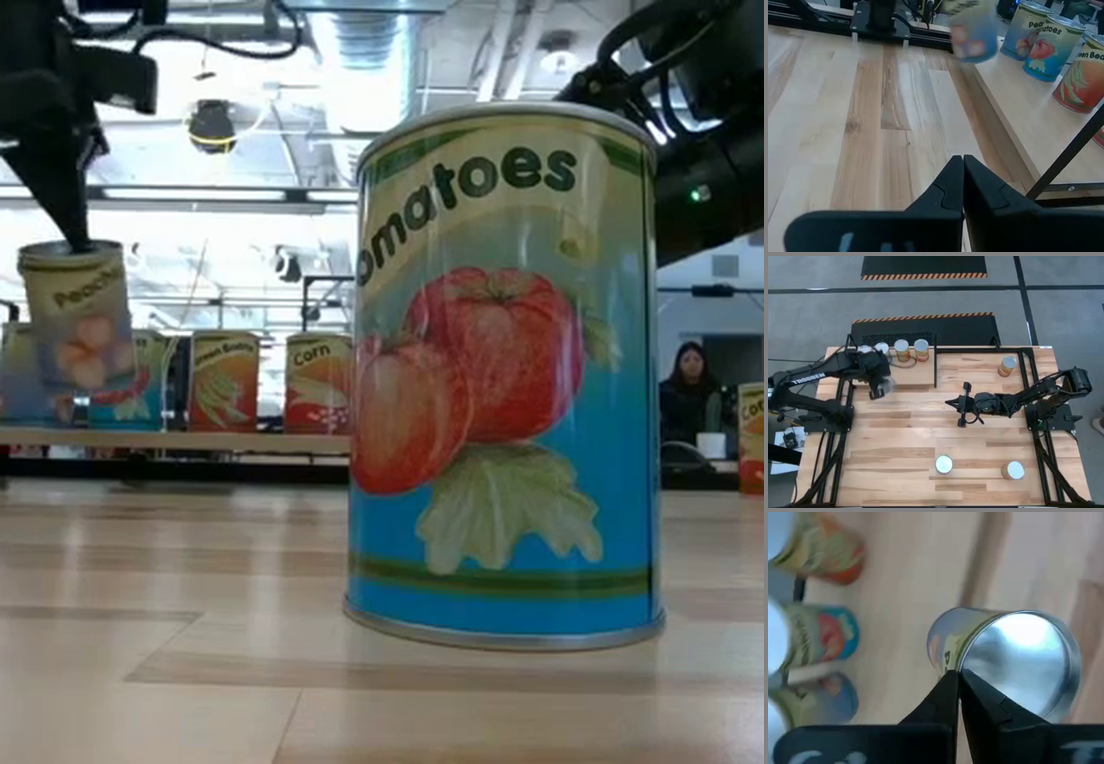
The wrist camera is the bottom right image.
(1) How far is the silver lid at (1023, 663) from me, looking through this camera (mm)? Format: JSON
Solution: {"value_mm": 132}
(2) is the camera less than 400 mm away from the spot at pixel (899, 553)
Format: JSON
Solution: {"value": true}
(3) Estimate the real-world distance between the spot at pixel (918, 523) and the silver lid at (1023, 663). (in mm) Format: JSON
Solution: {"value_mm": 205}
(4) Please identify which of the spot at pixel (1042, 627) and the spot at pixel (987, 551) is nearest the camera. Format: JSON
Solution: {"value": "spot at pixel (1042, 627)"}
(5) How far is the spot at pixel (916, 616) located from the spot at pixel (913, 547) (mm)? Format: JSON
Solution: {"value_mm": 80}
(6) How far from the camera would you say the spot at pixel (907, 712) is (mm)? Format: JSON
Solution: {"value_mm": 266}
